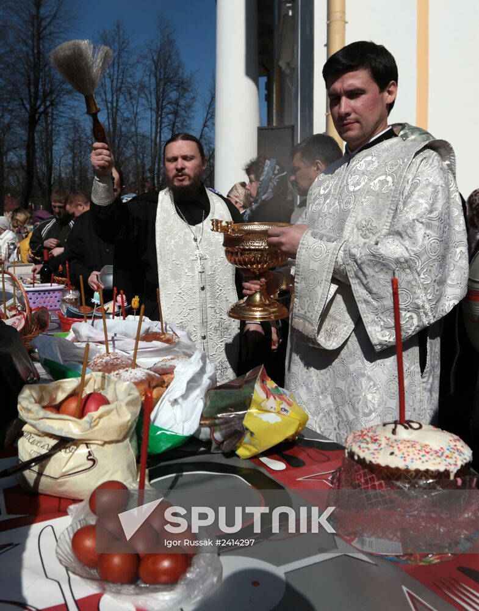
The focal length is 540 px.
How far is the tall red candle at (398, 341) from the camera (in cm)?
96.6
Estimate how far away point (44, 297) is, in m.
3.611
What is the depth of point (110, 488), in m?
0.988
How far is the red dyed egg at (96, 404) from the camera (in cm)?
129.4
